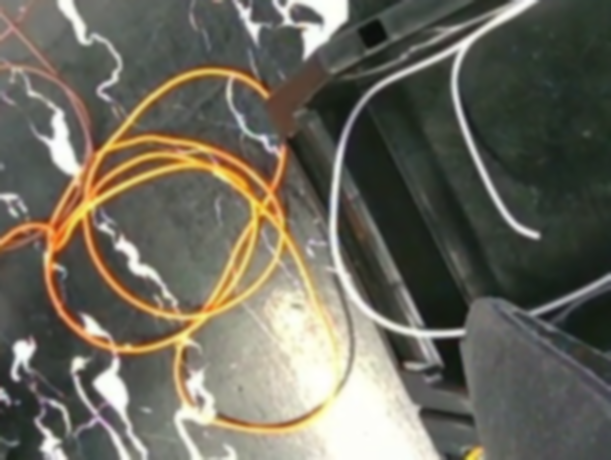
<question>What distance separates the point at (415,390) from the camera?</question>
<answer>approx. 31.2 centimetres</answer>
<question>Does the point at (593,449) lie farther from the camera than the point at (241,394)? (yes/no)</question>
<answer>no</answer>
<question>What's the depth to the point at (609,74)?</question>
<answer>approx. 30.8 centimetres</answer>
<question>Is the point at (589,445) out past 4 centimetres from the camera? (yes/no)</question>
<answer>yes</answer>
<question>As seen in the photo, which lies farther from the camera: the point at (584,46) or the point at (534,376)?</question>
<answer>the point at (584,46)</answer>
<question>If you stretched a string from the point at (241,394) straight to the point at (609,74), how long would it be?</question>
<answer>approx. 18.9 centimetres</answer>
